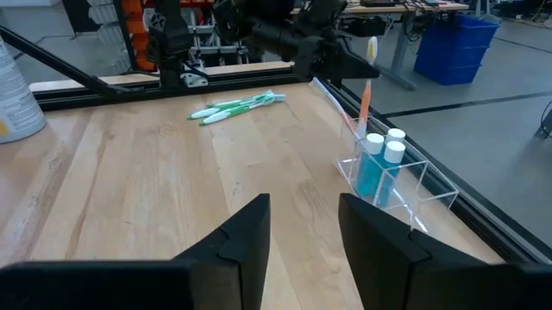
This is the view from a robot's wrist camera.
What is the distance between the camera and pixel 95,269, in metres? 0.034
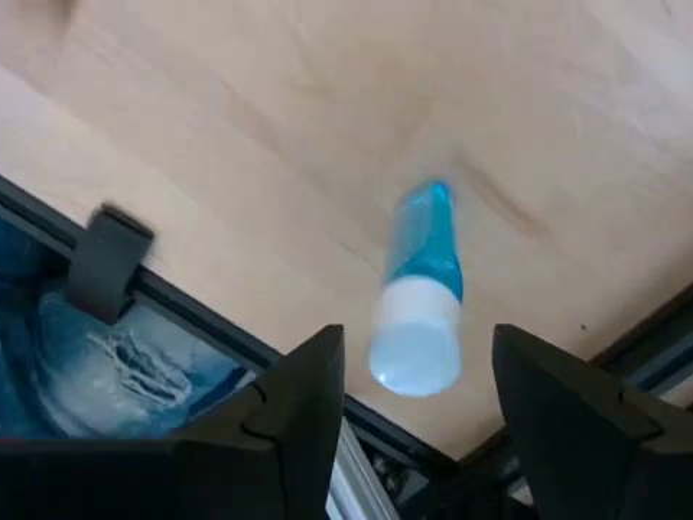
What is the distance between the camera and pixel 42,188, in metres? 0.210
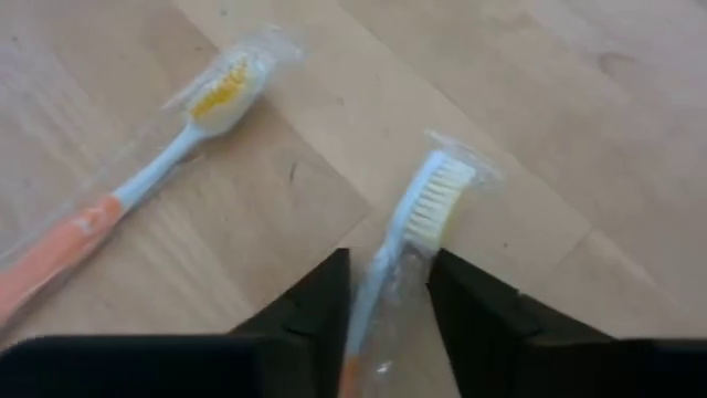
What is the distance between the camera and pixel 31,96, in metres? 0.092
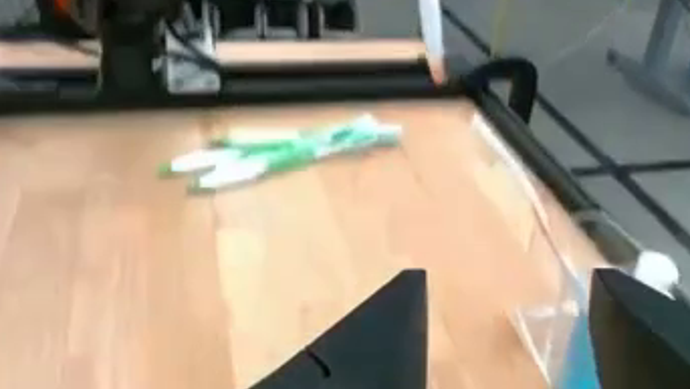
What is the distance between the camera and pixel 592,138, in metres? 2.451
